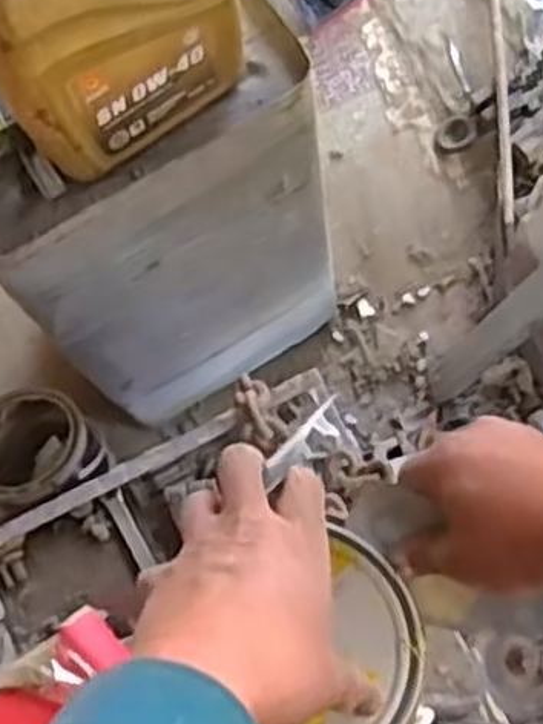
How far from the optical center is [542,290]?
1.06 m

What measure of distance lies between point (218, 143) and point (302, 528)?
20.40 inches

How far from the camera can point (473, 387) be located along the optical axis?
1.44 m

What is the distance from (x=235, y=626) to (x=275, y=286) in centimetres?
86.3

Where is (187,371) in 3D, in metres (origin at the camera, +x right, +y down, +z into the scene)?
(-0.108, 0.012, 1.338)

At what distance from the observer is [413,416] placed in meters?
1.46

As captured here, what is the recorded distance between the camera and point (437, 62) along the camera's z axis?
1621 millimetres

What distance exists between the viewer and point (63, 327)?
3.455ft

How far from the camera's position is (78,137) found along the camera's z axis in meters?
0.85

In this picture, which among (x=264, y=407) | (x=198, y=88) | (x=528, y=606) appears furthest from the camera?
(x=198, y=88)

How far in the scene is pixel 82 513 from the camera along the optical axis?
75.6 centimetres

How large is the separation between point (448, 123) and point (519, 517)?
122.7cm

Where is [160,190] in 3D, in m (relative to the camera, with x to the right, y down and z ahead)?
(-0.102, -0.160, 0.942)

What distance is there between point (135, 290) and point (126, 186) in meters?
0.18

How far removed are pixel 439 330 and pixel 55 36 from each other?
873 mm

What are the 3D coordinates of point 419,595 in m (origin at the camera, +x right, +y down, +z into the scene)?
(0.083, 0.130, 0.560)

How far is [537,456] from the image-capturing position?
1.585ft

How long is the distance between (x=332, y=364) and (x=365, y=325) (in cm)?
7.9

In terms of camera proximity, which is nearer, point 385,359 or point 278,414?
point 278,414

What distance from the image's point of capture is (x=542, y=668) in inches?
48.63

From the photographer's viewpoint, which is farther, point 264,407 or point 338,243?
point 338,243

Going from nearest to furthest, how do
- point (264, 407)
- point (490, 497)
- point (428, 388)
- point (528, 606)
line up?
1. point (490, 497)
2. point (528, 606)
3. point (264, 407)
4. point (428, 388)
